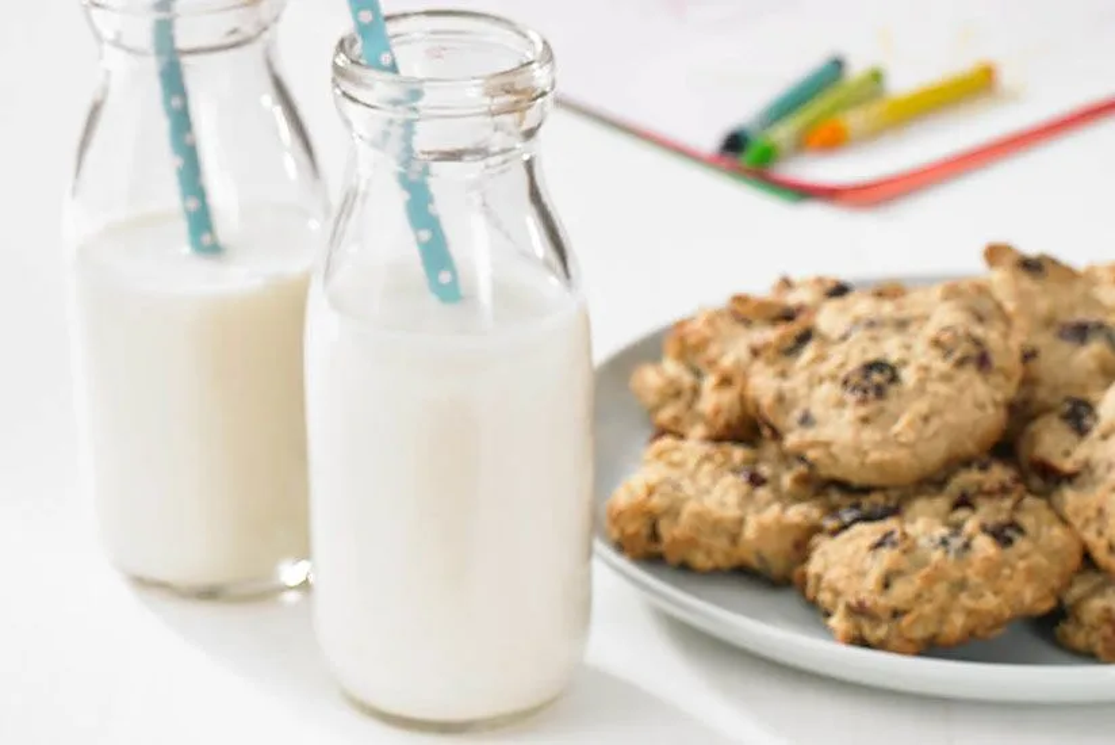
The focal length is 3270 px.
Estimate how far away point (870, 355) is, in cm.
71.3
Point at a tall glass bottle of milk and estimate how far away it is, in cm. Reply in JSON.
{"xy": [447, 390], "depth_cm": 64.8}
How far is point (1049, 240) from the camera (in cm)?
94.8
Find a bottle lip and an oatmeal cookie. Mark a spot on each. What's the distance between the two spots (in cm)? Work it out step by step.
Bottle lip: pixel (447, 88), depth ≈ 63.3 cm
Oatmeal cookie: pixel (942, 564), depth ≈ 67.4 cm
Gap across the image ≈ 13.8 cm
Depth gap = 67.4 − 63.3 = 4.1 cm
Straight-line distance = √(gap across the image² + depth gap²) = √(13.8² + 4.1²) = 14.4 cm
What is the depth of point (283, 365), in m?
0.71
